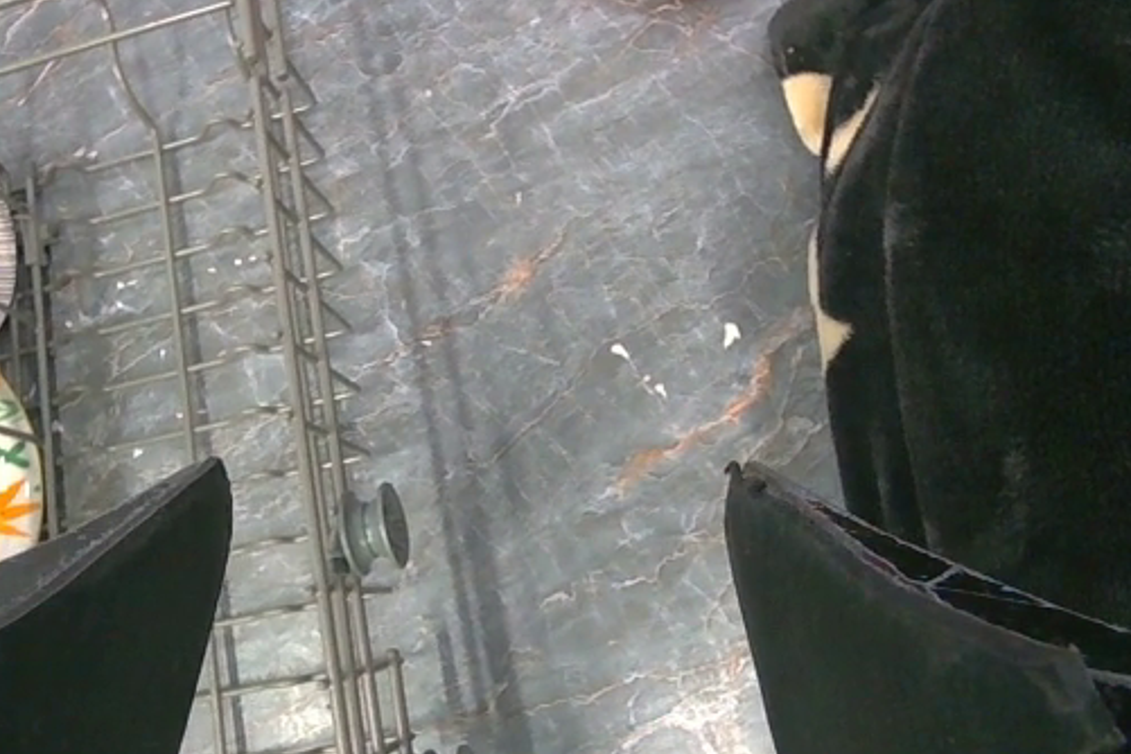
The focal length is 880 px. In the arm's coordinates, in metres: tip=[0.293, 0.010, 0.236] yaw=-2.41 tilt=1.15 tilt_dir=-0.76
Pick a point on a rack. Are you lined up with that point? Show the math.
Rack: pixel (95, 41)
Where the gripper would land if lowered straight down: (569, 571)
Offset right in the image ≈ -0.220 m
Offset up in the image ≈ 0.251 m
Image right, in the arm's axes = (cos(yaw), sin(yaw)) = (cos(-2.41), sin(-2.41)) = (-0.744, -0.668)
Image up, in the arm's axes = (-sin(yaw), cos(yaw)) = (0.668, -0.744)
Move = offset right × image right + offset up × image up = -0.220 × (-0.744, -0.668) + 0.251 × (0.668, -0.744) = (0.331, -0.040) m
Goal = tip + move = (0.293, 0.010) + (0.331, -0.040) = (0.624, -0.030) m
Distance to move = √(0.331² + (-0.040)²) = 0.333 m
Lined up (within 0.02 m)? 0.333 ≥ 0.02, so no
